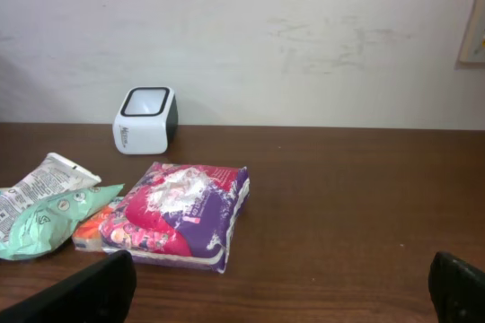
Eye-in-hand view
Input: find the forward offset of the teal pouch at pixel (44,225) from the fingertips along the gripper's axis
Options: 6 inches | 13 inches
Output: 6 inches
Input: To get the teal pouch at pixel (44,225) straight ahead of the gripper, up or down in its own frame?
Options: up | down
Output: down
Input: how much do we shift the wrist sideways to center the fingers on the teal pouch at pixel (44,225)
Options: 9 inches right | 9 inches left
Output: 9 inches left
